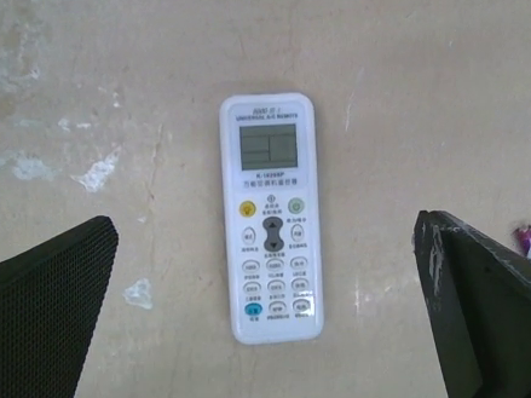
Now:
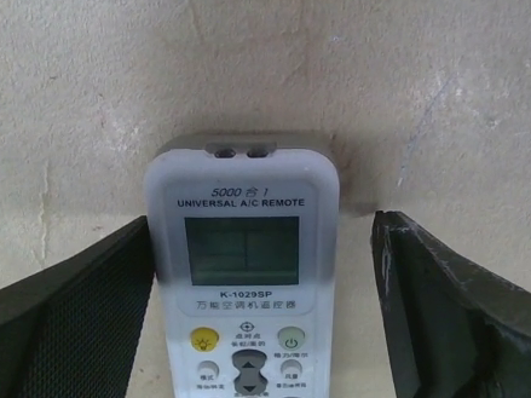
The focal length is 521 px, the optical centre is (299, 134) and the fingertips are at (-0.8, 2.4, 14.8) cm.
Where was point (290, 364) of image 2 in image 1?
[296, 228]
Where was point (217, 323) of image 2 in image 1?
[254, 197]
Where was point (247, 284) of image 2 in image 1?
[270, 168]
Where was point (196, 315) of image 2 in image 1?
[243, 191]
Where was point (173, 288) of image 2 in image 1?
[231, 173]
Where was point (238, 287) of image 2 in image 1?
[266, 170]
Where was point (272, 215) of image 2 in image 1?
[282, 123]
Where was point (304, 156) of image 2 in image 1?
[296, 94]
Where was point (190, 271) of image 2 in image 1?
[241, 161]
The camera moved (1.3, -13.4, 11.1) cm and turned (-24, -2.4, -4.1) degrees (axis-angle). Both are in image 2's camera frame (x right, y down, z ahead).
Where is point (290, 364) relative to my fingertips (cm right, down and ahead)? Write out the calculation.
Match in image 1: (296, 228)
Lens distortion: small
With the camera's turn undone = (296, 228) rotated by (24, 2.4, 4.1) degrees = (319, 7)
Disparity in y = 7 − 364 = -357 px
Pixels from centre = 7 − 134 = -127 px
Depth = (focal length × move down − pixels from centre × move ahead) / disparity = (521 × (-13.4) − (-127) × 11.1) / (-357) = (-6981.4 − (-1409.7)) / (-357) = -5571.7 / (-357) = 15.6 cm
Right of the camera = (x − centre x) × depth / focal length = (290 − 299) × 15.6 / 521 = -0.3 cm
Down from the camera = (y − centre y) × depth / focal length = (364 − 134) × 15.6 / 521 = 6.9 cm
From the fingertips = (right, down, depth) − fingertips = (-0.3, 6.9, 15.6) − (-0.8, 2.4, 14.8) = (0.5, 4.5, 0.8) cm
Between the fingers? no
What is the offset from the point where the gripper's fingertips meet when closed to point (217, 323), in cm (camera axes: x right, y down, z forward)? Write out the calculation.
Match in image 1: (254, 197)
Lens distortion: small
With the camera's turn undone = (254, 197) rotated by (24, 2.4, 4.1) degrees = (278, -29)
Disparity in y = -29 − 323 = -352 px
Pixels from centre = -29 − 134 = -163 px
Depth = (focal length × move down − pixels from centre × move ahead) / disparity = (521 × (-13.4) − (-163) × 11.1) / (-352) = (-6981.4 − (-1809.3)) / (-352) = -5172.1 / (-352) = 14.7 cm
Right of the camera = (x − centre x) × depth / focal length = (217 − 299) × 14.7 / 521 = -2.3 cm
Down from the camera = (y − centre y) × depth / focal length = (323 − 134) × 14.7 / 521 = 5.3 cm
From the fingertips = (right, down, depth) − fingertips = (-2.3, 5.3, 14.7) − (-0.8, 2.4, 14.8) = (-1.5, 2.9, -0.1) cm
Between the fingers? no
